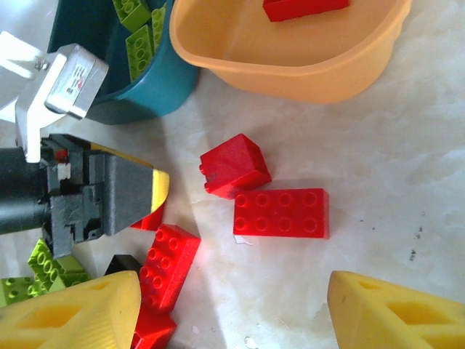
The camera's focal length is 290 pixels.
(1) In this gripper-camera shot, is the red lego at (233,167) positioned within 6cm of the fingertips, measured point to point? Answer yes or no.
Solution: no
(2) With the orange tub at (277,49) as the goal, is the required motion of the teal container at (88,23) to the left or to the right in the image?
Solution: right
(3) Moving forward 10cm, would the gripper's fingertips stop short of the teal container at (88,23)? Answer yes or no.
Solution: yes
